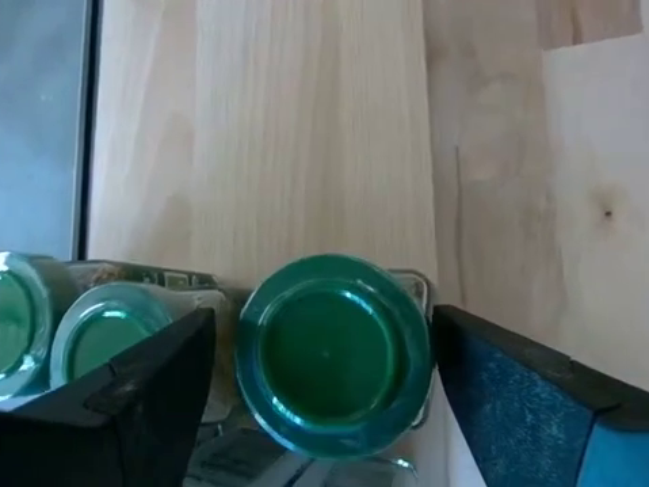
what is distance of the green-lidded spice jar to the camera
Answer in mm. Just the number.

95

